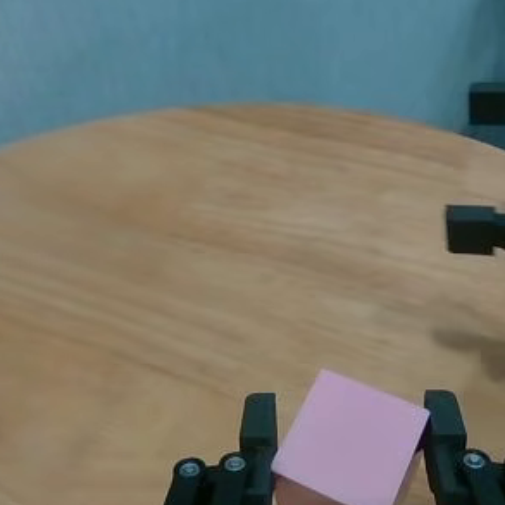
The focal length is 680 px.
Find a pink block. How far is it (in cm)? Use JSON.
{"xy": [343, 466], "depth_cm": 15.9}
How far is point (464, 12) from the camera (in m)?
1.054
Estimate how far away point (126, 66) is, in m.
0.549
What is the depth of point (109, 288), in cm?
36.4
